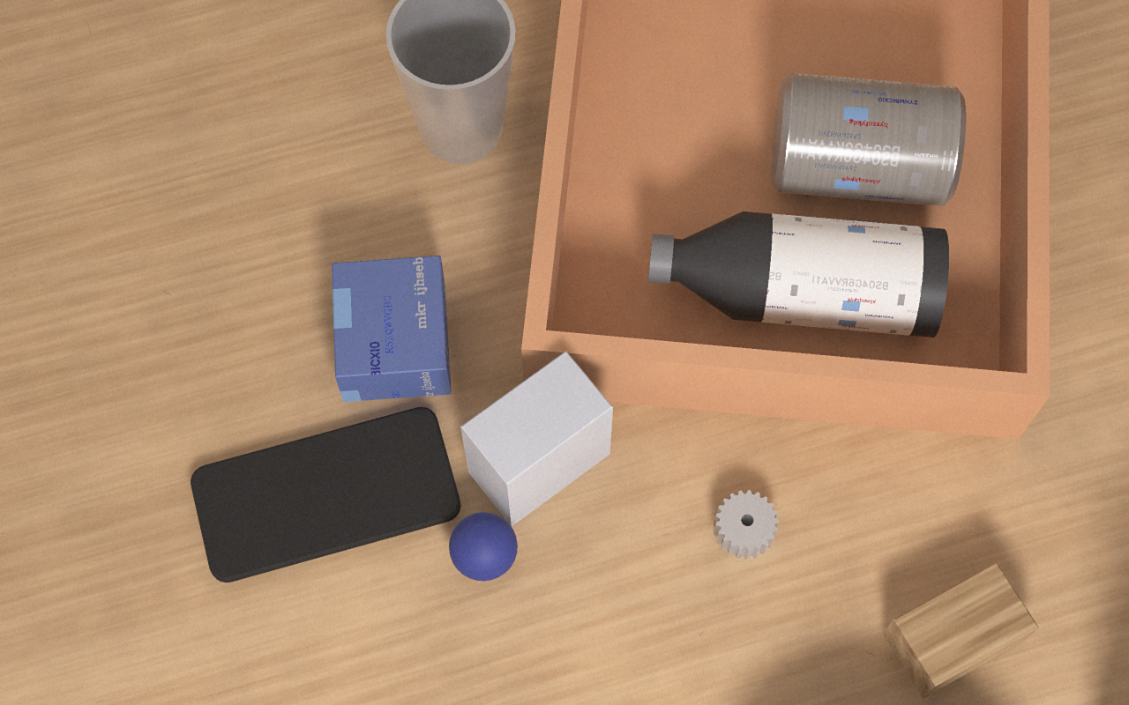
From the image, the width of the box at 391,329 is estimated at 7 centimetres.
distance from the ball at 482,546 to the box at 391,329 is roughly 14 centimetres
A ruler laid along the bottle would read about 17 centimetres.
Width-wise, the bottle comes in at 6 centimetres.
